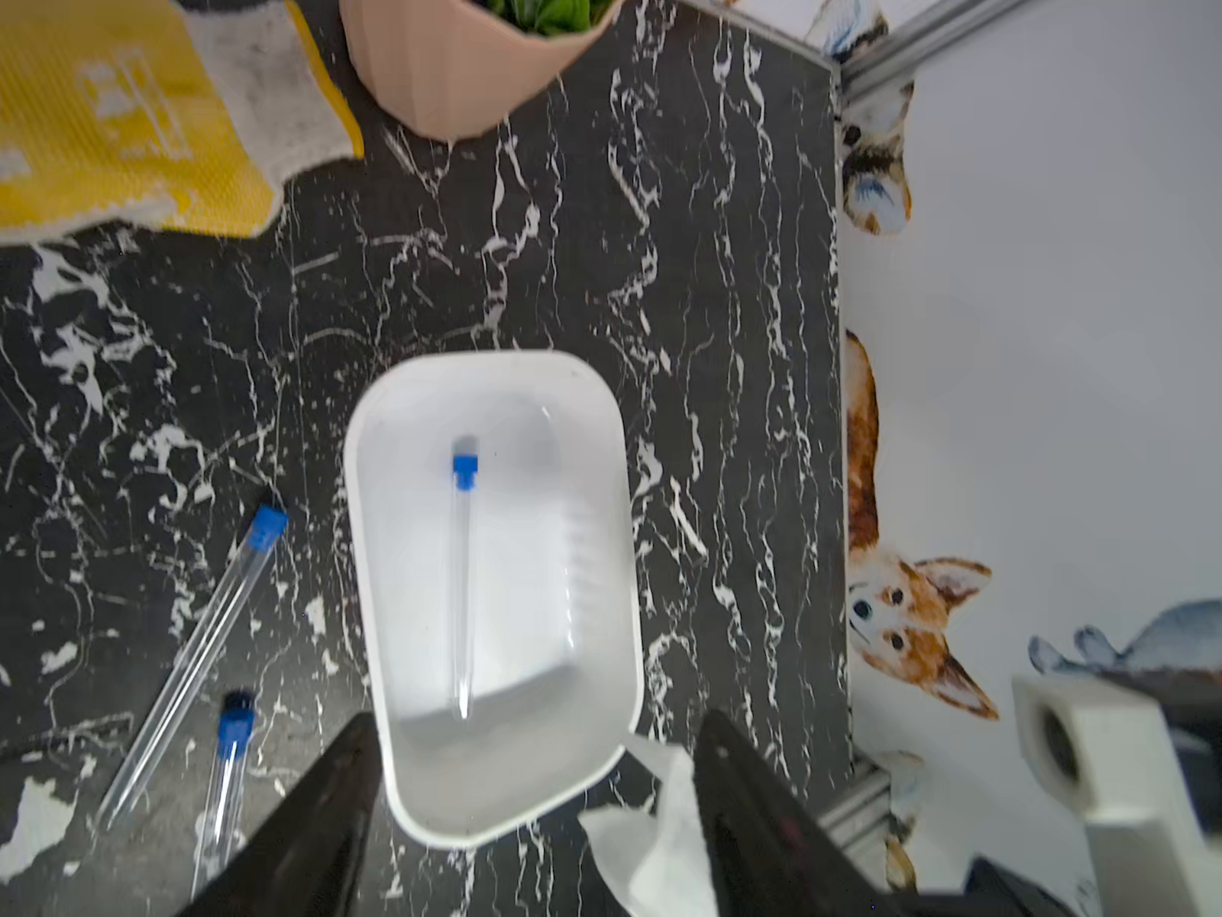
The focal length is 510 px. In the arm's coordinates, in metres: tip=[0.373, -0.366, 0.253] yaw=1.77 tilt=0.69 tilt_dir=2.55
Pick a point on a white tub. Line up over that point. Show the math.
White tub: at (359, 556)
Going straight down, the gripper lands at: (359, 561)
Offset right in the image: about 0.000 m
Offset up in the image: about 0.002 m
Image right, in the arm's axes = (cos(yaw), sin(yaw)) = (cos(1.77), sin(1.77)) = (-0.198, 0.980)
Image up, in the arm's axes = (-sin(yaw), cos(yaw)) = (-0.980, -0.198)
Move = offset right * image right + offset up * image up = 0.000 * (-0.198, 0.980) + 0.002 * (-0.980, -0.198) = (-0.002, 0.000) m
Goal = tip + move = (0.373, -0.366) + (-0.002, 0.000) = (0.371, -0.366) m
Length of the move = sqrt((-0.002)^2 + 0.000^2) = 0.002 m
Lined up before moving (within 0.02 m)? 0.002 < 0.02, so yes
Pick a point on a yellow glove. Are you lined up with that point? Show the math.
Yellow glove: at (46, 120)
Going straight down, the gripper lands at: (359, 561)
Offset right in the image: about -0.123 m
Offset up in the image: about 0.186 m
Image right, in the arm's axes = (cos(yaw), sin(yaw)) = (cos(1.77), sin(1.77)) = (-0.198, 0.980)
Image up, in the arm's axes = (-sin(yaw), cos(yaw)) = (-0.980, -0.198)
Move = offset right * image right + offset up * image up = -0.123 * (-0.198, 0.980) + 0.186 * (-0.980, -0.198) = (-0.158, -0.157) m
Goal = tip + move = (0.373, -0.366) + (-0.158, -0.157) = (0.215, -0.523) m
Length of the move = sqrt((-0.158)^2 + (-0.157)^2) = 0.223 m
Lined up (within 0.02 m)? 0.223 >= 0.02, so no
